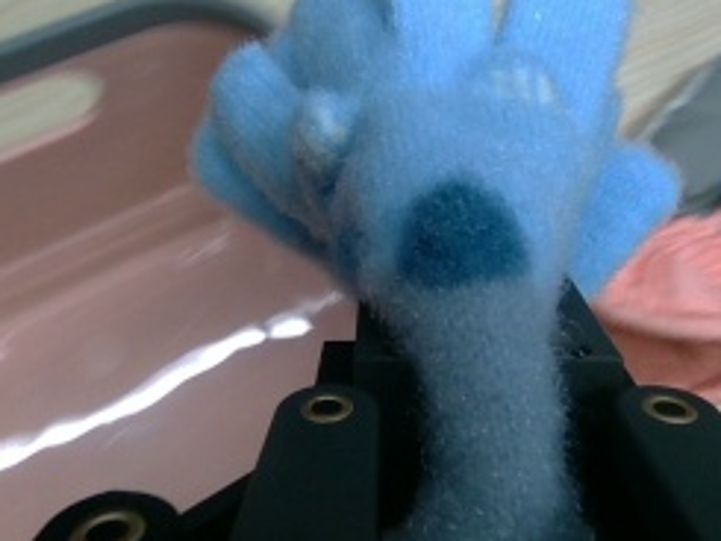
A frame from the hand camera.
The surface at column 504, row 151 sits 81 millimetres from the camera.
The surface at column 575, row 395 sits 80 millimetres from the camera.
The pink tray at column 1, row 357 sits 237 millimetres from the camera.
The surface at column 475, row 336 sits 78 millimetres from the camera.
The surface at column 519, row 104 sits 83 millimetres from the camera.
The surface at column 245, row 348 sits 242 millimetres from the camera.
